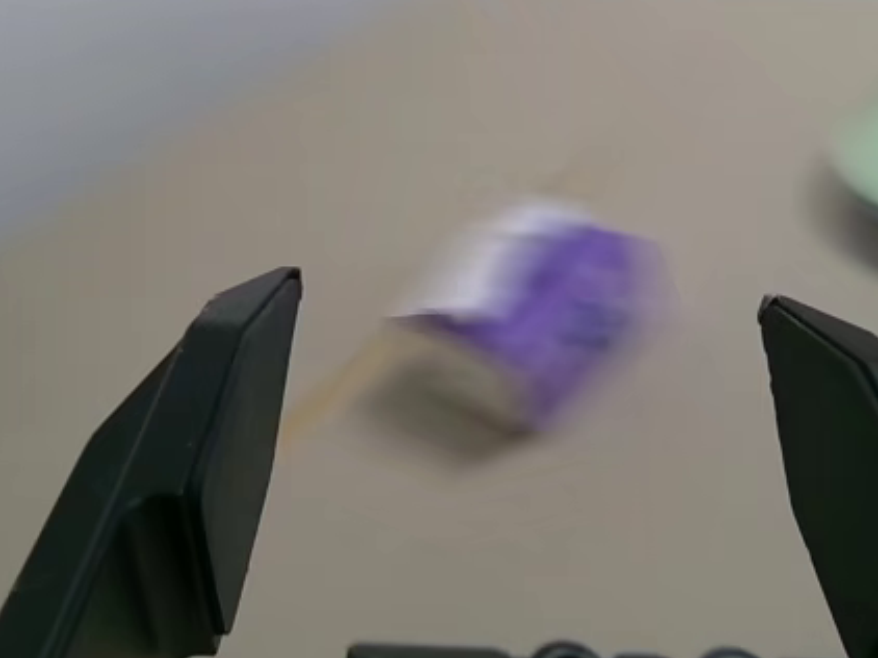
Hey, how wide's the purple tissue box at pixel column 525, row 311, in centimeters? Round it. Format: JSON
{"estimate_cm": 13}

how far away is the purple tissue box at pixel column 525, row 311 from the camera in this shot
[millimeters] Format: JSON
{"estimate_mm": 447}

